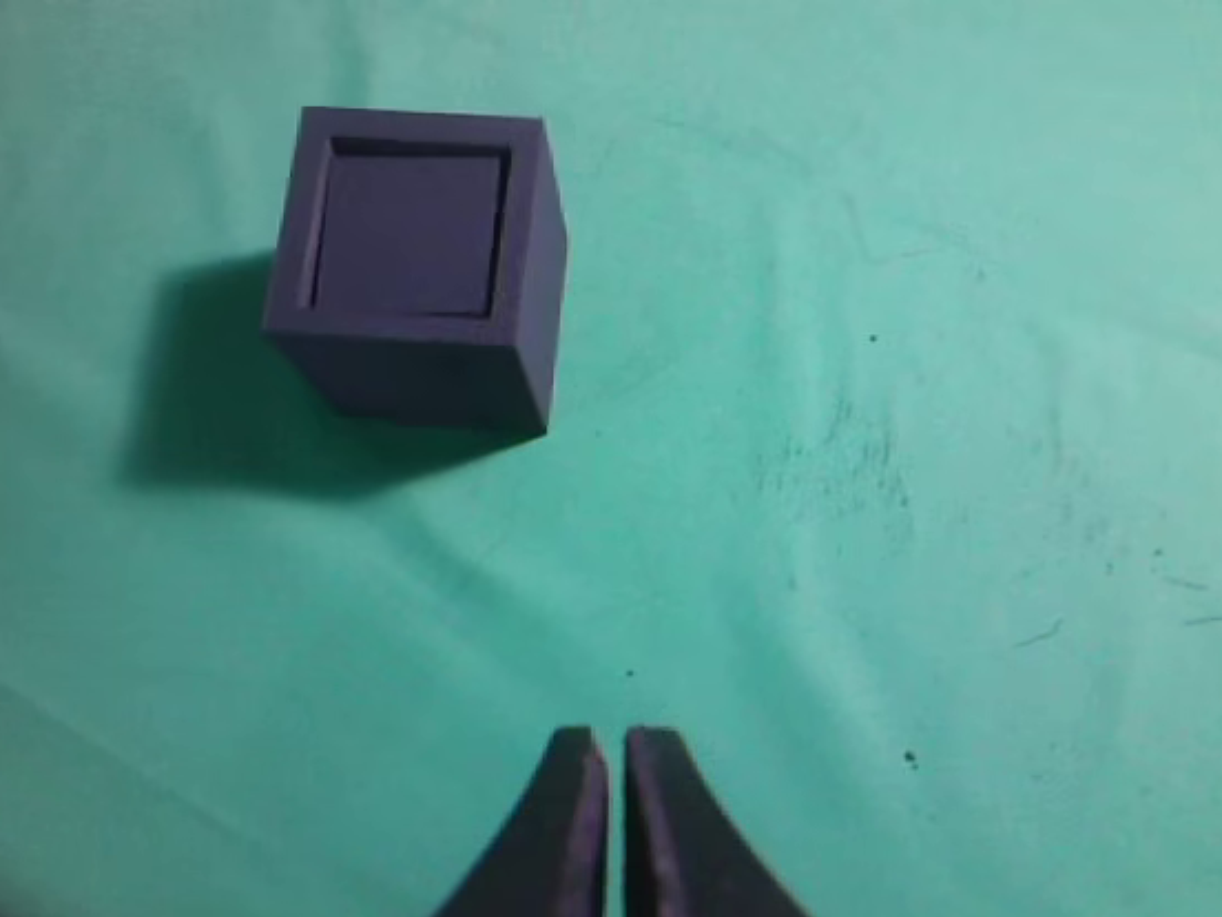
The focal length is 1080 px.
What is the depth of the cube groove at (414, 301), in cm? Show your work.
Real size ≈ 11.0 cm
Endpoints: (402, 422), (433, 114)
Apparent size = √((433 − 402)² + (422 − 114)²) = 310 px
Distance = focal length × real size / apparent size = 1080 × 11.0 / 310 = 38.3 cm
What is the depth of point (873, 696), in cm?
37.4
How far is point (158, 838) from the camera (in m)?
0.371
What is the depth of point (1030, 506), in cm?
39.1
